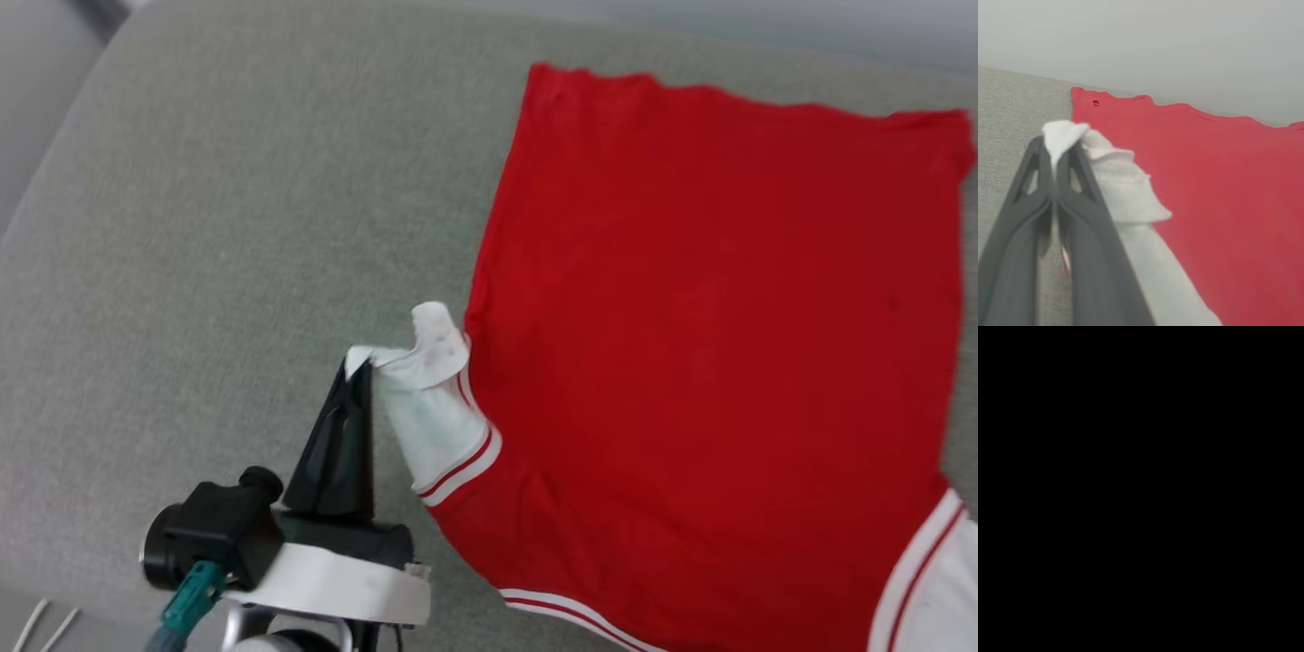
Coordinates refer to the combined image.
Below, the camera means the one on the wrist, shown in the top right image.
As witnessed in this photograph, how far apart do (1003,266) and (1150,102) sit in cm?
41.5

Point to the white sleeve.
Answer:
(1131, 212)

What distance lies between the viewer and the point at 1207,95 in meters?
0.690

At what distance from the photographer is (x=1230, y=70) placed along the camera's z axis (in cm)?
66.4

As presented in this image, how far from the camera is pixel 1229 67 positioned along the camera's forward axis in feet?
2.166

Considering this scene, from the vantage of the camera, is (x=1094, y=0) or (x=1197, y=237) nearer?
(x=1197, y=237)

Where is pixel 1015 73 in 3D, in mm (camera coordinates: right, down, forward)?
(-167, -118, 451)

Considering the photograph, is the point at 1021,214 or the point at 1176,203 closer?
the point at 1021,214

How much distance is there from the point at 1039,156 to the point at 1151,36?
1.848ft

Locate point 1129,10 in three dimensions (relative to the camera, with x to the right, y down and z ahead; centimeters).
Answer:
(-1.8, -25.3, 57.8)

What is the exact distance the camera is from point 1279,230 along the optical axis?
329mm

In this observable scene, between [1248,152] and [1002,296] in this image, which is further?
[1248,152]

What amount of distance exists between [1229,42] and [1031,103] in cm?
38.9

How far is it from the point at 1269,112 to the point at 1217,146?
355mm

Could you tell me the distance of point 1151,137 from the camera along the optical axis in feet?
1.298

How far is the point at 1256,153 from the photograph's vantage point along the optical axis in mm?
420

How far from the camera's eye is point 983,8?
551mm

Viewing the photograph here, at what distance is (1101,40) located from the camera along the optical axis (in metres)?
0.605
